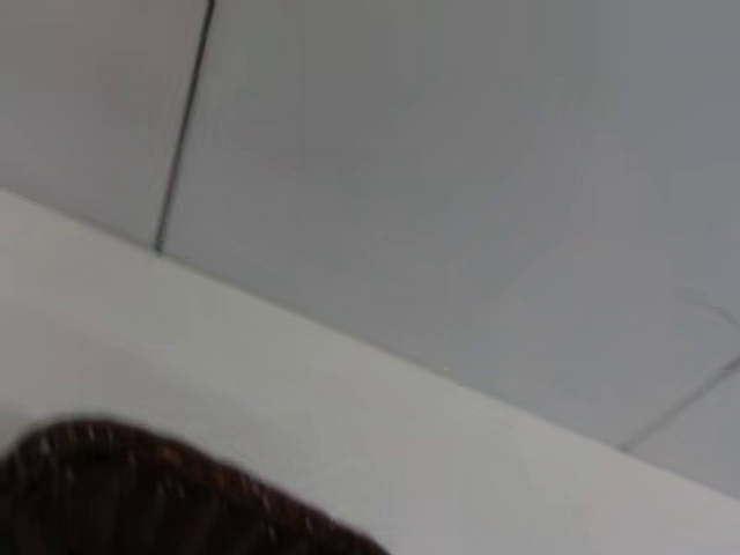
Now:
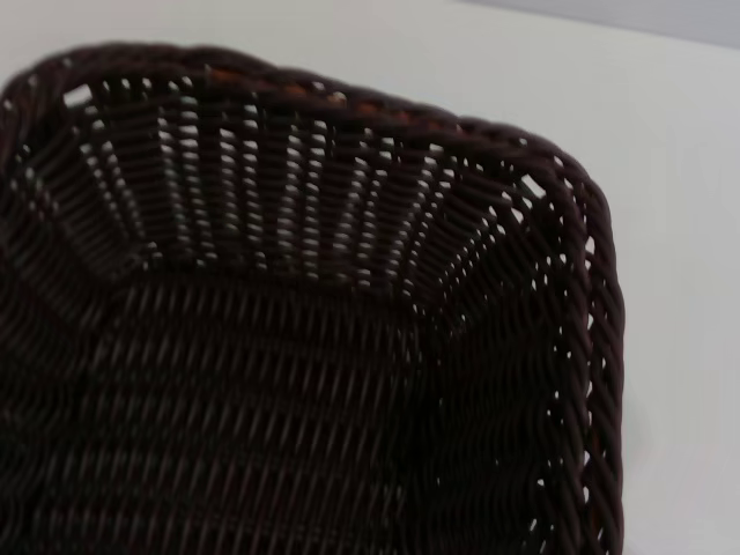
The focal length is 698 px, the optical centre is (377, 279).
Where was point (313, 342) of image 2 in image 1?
out of view
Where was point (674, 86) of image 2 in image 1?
[500, 445]
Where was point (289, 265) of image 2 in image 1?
out of view
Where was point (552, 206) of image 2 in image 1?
out of view
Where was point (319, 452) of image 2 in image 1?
out of view
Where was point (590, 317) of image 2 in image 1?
out of view
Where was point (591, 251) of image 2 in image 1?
out of view
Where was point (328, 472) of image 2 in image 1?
out of view
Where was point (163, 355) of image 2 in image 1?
out of view
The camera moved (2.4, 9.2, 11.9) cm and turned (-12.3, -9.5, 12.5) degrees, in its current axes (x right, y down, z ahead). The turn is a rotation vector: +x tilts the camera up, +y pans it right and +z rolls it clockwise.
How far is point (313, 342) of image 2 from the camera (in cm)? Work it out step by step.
Match in image 1: out of view, so can't triangulate
Estimated depth ~ 29.4 cm
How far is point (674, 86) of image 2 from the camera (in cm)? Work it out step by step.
Match in image 1: (500, 445)
Lens distortion: small
Without the rotation = (500, 445) rotated by (12.3, 9.5, -12.5) degrees = (637, 253)
Parallax in y = 253 - 86 = 167 px
Pixels from centre = 253 - 279 = -26 px
Depth = (focal length * move down - pixels from centre * move ahead) / parallax = (698 * 9.2 - (-26) * 11.9) / 167 = (6421.6 - (-309.4)) / 167 = 6731 / 167 = 40.3 cm
